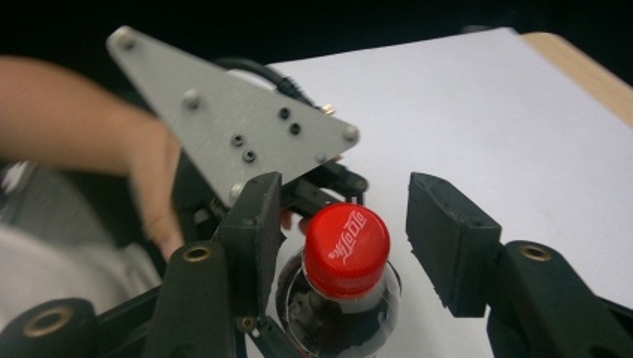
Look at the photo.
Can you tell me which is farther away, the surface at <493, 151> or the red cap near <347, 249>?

It would be the surface at <493, 151>.

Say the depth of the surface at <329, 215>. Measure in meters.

Roughly 0.105 m.

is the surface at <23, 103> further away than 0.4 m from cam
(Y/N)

N

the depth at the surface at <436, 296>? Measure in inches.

The surface at <436, 296> sits about 11.2 in away.

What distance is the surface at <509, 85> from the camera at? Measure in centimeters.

I'd say 45.8 cm.

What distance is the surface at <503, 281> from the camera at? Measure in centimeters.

That's 6.7 cm.

